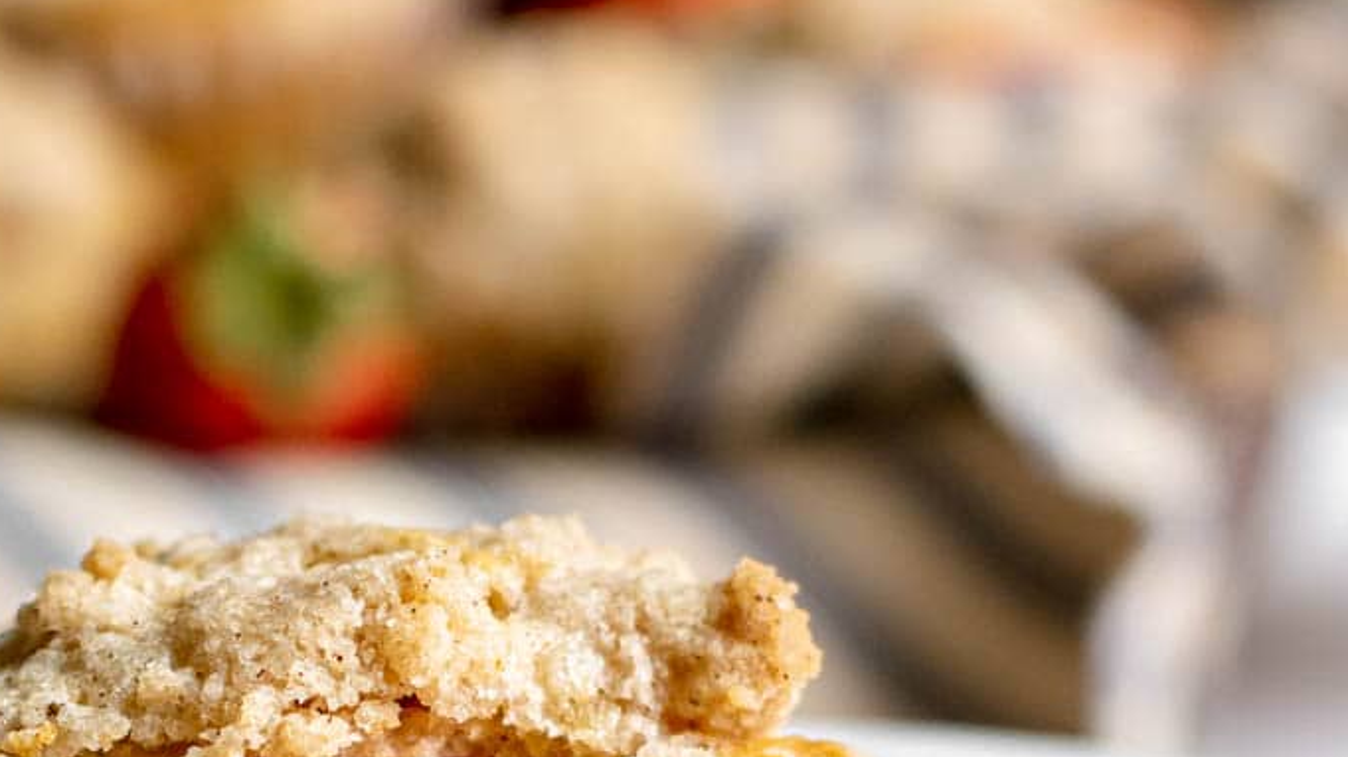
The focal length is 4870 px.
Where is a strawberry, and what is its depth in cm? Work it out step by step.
Pixel: (261, 342)
Endpoints: (115, 350), (414, 338)
Apparent span = √((414 − 115)² + (350 − 338)²) = 299 px
True span ≈ 3.5 cm
Depth = focal length × true span ÷ apparent span = 4870 × 3.5 ÷ 299 = 57.0 cm
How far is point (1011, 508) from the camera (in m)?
0.563
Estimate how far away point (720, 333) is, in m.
0.580
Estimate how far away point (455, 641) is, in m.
0.315
